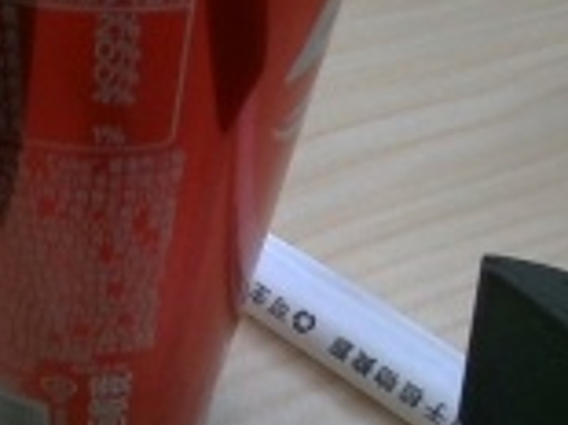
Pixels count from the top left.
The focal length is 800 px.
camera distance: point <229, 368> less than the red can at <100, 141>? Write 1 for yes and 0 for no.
0
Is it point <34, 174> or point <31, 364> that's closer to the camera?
Should be point <34, 174>.
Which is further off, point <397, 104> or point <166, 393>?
Point <397, 104> lies farther out.
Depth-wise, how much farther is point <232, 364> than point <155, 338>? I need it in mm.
Roughly 70 mm farther from the camera.
